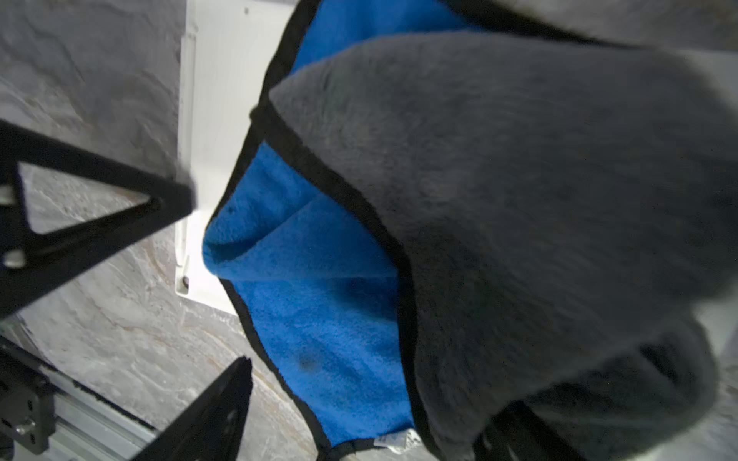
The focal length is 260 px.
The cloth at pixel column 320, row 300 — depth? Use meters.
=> 0.130
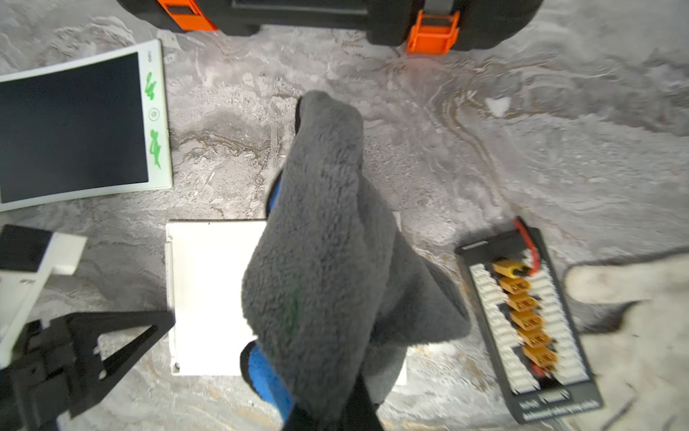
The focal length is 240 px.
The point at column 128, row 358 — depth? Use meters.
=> 0.222
